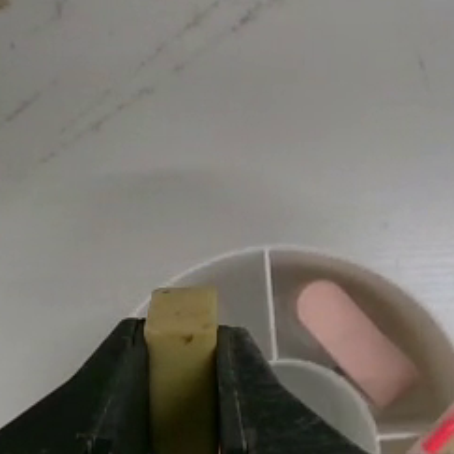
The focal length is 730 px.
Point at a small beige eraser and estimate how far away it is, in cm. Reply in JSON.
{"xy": [184, 318], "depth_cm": 13.2}
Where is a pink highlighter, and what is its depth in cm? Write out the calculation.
Location: (350, 337)
Endpoints: (302, 289), (402, 393)
Size in the image = sqrt((402 - 302)^2 + (393 - 289)^2) = 144 px
Actual size: about 6.0 cm
Depth = focal length * actual size / size in the image = 730 * 6.0 / 144 = 30.4 cm
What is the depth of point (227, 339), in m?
0.130
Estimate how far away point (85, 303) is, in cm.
37.2
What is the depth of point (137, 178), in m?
0.381
